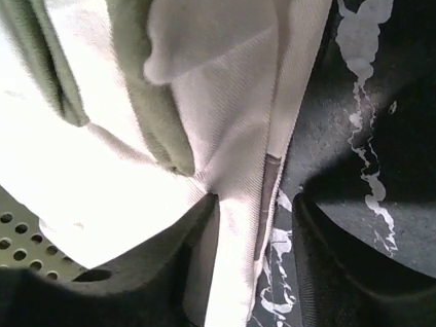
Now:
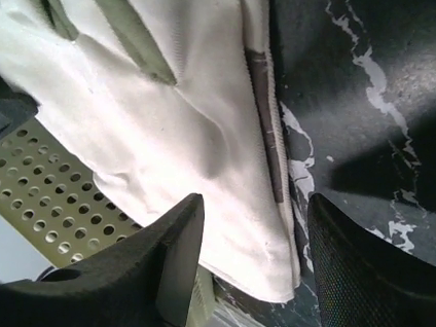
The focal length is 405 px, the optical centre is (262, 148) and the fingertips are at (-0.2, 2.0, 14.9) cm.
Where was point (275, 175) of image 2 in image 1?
[259, 240]
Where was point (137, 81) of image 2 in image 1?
[147, 168]
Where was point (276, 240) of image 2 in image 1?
[242, 286]
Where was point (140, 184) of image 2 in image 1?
[99, 234]
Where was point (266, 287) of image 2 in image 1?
[224, 325]
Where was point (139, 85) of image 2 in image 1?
[148, 171]
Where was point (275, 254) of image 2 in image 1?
[238, 297]
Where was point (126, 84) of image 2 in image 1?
[133, 168]
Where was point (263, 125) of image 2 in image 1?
[262, 207]
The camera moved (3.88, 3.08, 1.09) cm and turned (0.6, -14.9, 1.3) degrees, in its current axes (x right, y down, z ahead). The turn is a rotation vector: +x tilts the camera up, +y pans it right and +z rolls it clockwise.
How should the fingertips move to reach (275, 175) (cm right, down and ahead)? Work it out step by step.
Match in image 1: (259, 240)
Lens distortion: small
With the camera's turn undone = (259, 240) rotated by (-0.6, 14.9, -1.3) degrees = (369, 246)
Disparity in x = 369 - 275 = 94 px
Pixels from centre = 369 - 262 = 107 px
Depth = (focal length * move right - pixels from centre * move ahead) / disparity = (405 * 3.88 - 107 * 1.09) / 94 = (1571.4 - 116.63) / 94 = 1454.77 / 94 = 15.5 cm
Right of the camera = (x - centre x) * depth / focal length = (275 - 262) * 15.5 / 405 = 0.5 cm
Down from the camera = (y - centre y) * depth / focal length = (175 - 148) * 15.5 / 405 = 1.0 cm
From the fingertips = (right, down, depth) - fingertips = (0.5, 1.0, 15.5) - (-0.2, 2.0, 14.9) = (0.7, -1.0, 0.6) cm
Between the fingers? maybe
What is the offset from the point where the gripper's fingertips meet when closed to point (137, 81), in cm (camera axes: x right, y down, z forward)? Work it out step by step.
Match in image 1: (147, 168)
Lens distortion: small
With the camera's turn undone = (147, 168) rotated by (-0.6, 14.9, -1.3) degrees = (256, 173)
Disparity in x = 256 - 137 = 119 px
Pixels from centre = 256 - 262 = -6 px
Depth = (focal length * move right - pixels from centre * move ahead) / disparity = (405 * 3.88 - (-6) * 1.09) / 119 = (1571.4 - (-6.54)) / 119 = 1577.94 / 119 = 13.3 cm
Right of the camera = (x - centre x) * depth / focal length = (137 - 262) * 13.3 / 405 = -4.1 cm
Down from the camera = (y - centre y) * depth / focal length = (81 - 148) * 13.3 / 405 = -2.2 cm
From the fingertips = (right, down, depth) - fingertips = (-4.1, -2.2, 13.3) - (-0.2, 2.0, 14.9) = (-3.9, -4.2, -1.6) cm
Between the fingers? no
